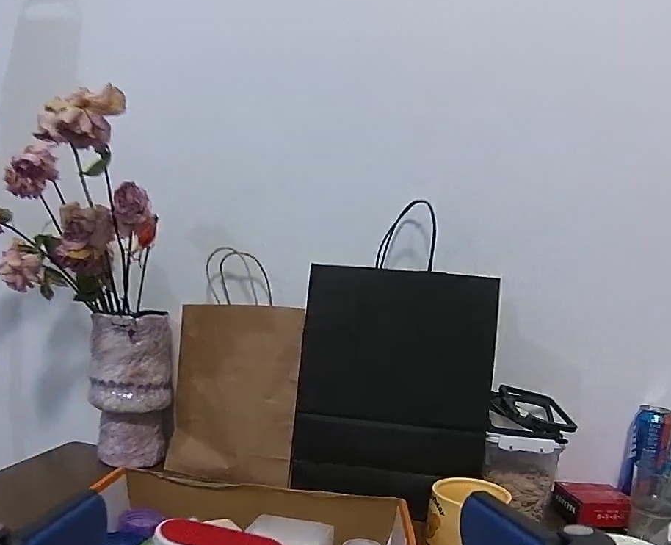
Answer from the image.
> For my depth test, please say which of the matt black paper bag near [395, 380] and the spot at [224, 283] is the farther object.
The spot at [224, 283]
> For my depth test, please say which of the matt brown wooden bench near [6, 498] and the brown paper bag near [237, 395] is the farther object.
The brown paper bag
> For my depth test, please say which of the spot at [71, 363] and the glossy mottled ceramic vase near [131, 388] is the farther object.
The spot at [71, 363]
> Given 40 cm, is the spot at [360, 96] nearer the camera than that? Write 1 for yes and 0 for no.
0
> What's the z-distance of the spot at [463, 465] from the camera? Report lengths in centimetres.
65.9 cm
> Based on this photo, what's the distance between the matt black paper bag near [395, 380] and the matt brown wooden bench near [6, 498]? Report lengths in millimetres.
541 mm
